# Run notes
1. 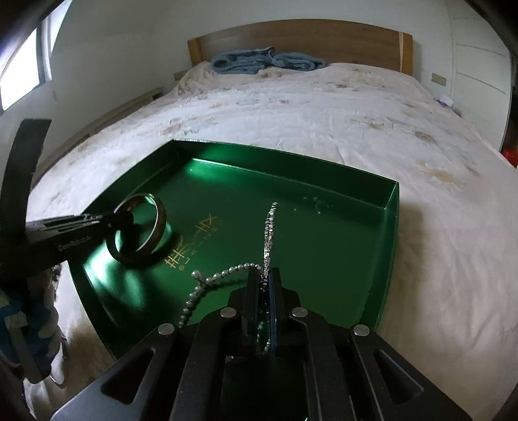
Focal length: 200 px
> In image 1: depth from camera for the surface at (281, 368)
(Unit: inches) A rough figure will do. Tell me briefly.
Roughly 4 inches.
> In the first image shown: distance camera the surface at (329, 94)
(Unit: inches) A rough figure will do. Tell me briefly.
Looks like 21 inches.
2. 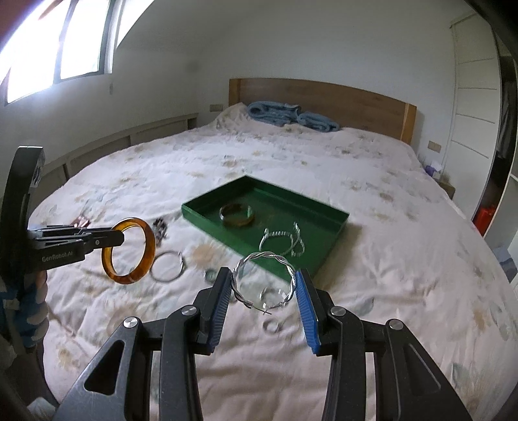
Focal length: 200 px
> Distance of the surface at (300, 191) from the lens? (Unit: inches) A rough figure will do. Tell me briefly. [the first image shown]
8 inches.
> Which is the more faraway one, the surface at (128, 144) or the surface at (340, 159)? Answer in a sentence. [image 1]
The surface at (128, 144) is further.
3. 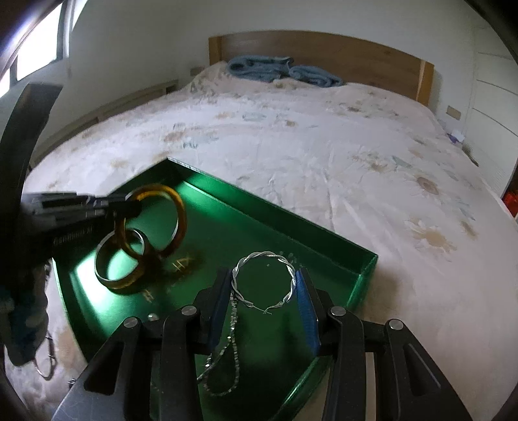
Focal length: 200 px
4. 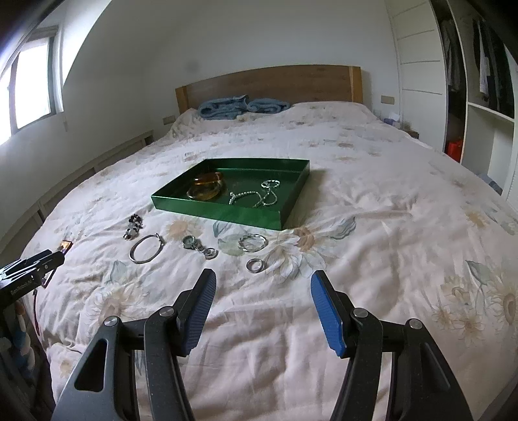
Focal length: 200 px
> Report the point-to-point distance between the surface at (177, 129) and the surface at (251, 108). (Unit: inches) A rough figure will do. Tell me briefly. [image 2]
~35 inches
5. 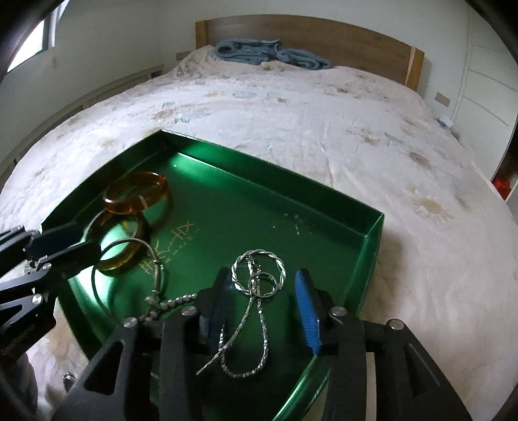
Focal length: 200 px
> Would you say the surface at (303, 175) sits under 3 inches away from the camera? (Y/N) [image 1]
N
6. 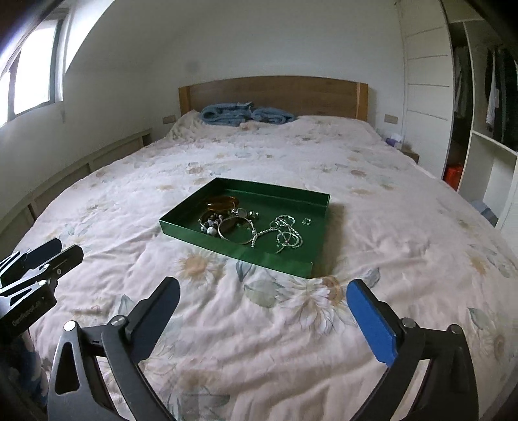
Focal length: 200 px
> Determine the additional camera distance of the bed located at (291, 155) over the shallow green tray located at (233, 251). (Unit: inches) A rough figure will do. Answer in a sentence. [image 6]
My estimate is 18 inches.
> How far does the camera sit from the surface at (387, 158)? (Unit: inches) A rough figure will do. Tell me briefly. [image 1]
9 inches, roughly.
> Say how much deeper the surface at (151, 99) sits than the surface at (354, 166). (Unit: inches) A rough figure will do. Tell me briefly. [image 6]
Estimated 38 inches.
